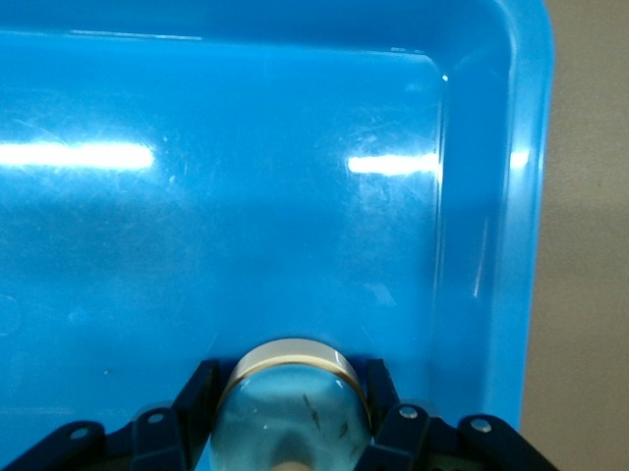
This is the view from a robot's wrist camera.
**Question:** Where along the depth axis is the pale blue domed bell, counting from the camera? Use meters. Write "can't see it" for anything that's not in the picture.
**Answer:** About 0.13 metres.

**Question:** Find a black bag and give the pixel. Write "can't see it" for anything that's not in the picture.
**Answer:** can't see it

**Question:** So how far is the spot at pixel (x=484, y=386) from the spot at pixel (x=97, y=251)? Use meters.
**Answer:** About 0.15 metres.

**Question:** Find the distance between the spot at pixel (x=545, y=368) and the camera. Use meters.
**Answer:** About 0.16 metres.

